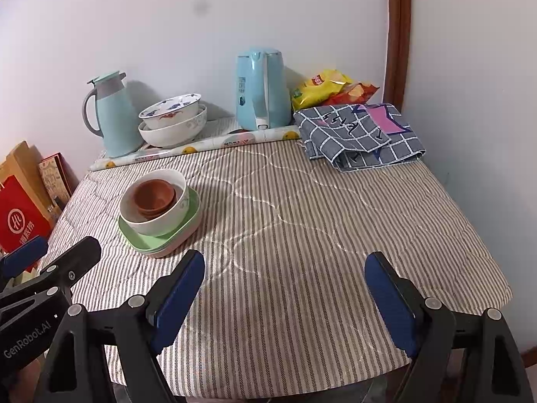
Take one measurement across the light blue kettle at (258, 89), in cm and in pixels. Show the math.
Real span ~ 12.6 cm
Edges: (236, 90), (287, 88)
Span in pixels = sqrt((287 - 236)**2 + (90 - 88)**2) = 51 px
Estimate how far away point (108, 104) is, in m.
0.475
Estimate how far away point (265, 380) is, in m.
0.203
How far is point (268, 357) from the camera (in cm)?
22.4
